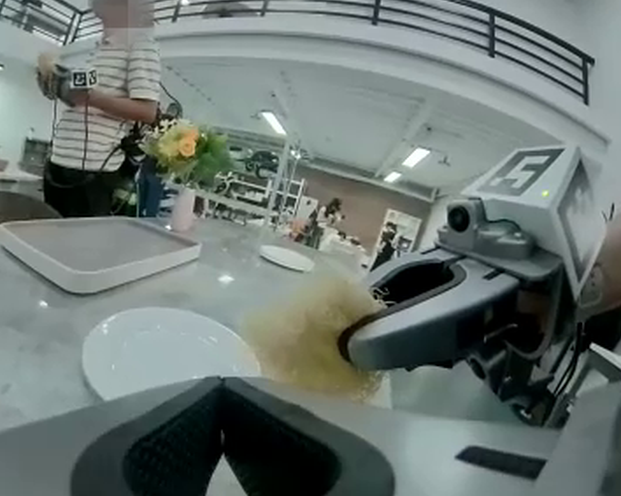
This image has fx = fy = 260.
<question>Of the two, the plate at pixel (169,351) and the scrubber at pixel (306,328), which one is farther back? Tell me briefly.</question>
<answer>the plate</answer>
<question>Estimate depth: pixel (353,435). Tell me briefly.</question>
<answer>Somewhere near 2.5 inches.</answer>
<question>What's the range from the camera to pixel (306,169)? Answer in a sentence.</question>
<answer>It's 222.1 inches away.</answer>
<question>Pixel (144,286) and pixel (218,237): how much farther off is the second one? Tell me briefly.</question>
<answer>About 17.1 inches.</answer>
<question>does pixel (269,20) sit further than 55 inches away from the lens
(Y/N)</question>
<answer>Y</answer>
